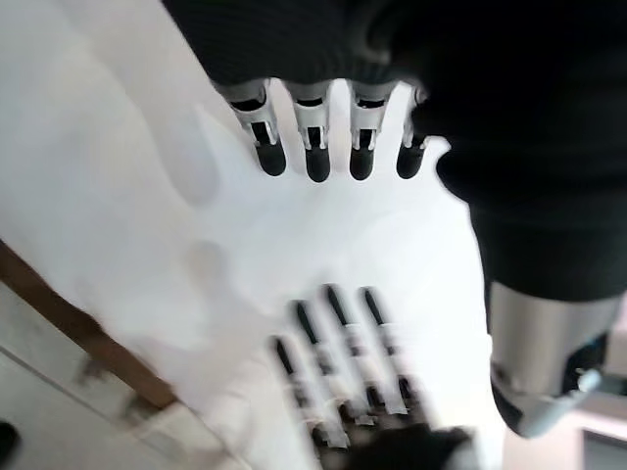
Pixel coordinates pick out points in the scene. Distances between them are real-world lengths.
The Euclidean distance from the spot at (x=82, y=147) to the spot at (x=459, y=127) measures 19 cm.
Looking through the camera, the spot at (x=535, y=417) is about 10 cm away.
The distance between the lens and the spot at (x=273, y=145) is 16 cm.
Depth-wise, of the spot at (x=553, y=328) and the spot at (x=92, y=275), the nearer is the spot at (x=553, y=328).
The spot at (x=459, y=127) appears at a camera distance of 6 cm.
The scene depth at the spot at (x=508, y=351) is 9 cm.
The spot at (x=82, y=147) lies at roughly 17 cm from the camera.
